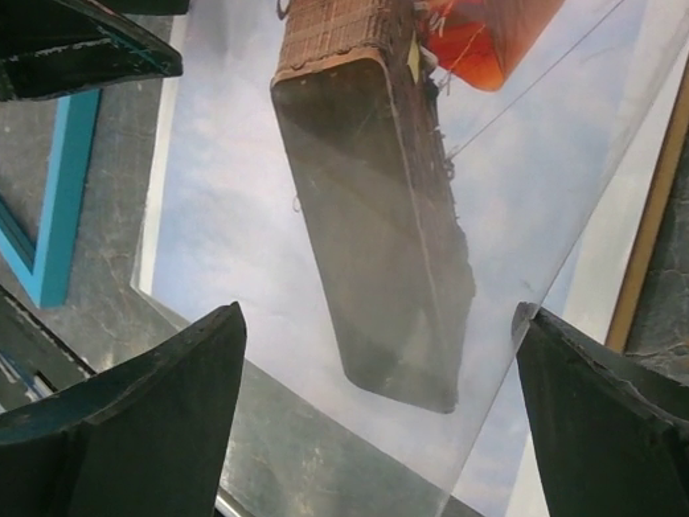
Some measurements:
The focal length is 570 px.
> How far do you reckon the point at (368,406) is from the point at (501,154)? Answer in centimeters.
12.5 cm
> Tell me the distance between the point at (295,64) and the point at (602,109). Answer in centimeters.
15.6 cm
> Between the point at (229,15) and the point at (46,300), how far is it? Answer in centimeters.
30.7 cm
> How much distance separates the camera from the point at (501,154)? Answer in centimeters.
20.6 cm
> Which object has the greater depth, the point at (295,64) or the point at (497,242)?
the point at (295,64)
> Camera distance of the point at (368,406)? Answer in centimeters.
25.6 cm
